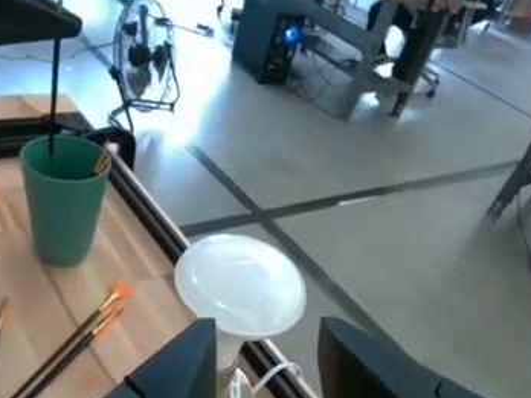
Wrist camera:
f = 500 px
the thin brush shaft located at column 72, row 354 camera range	0.461 metres
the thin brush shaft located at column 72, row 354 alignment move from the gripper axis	0.158 metres to the left, 0.190 metres down
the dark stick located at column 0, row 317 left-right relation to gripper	left
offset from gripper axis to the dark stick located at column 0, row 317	0.232 metres to the left, 0.165 metres down
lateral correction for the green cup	left
